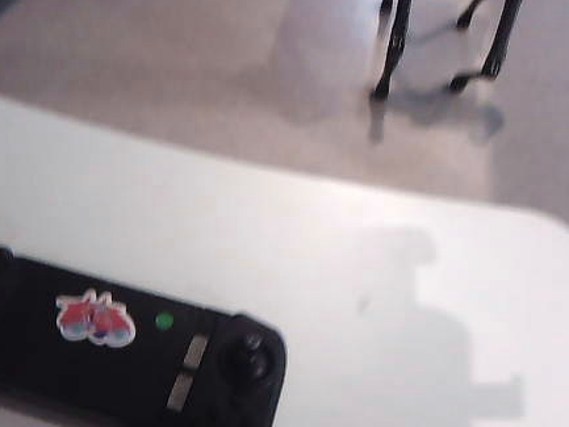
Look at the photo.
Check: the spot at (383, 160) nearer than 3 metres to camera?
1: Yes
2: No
1: Yes
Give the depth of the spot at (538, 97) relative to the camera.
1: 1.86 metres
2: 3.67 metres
1: 1.86 metres
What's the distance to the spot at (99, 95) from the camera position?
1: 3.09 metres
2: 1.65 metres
2: 1.65 metres
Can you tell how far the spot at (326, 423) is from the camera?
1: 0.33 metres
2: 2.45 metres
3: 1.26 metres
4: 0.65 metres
1: 0.33 metres
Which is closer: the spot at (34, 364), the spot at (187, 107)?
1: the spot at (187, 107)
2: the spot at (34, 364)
2: the spot at (34, 364)
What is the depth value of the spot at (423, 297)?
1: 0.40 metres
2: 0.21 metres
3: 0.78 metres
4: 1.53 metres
1: 0.40 metres
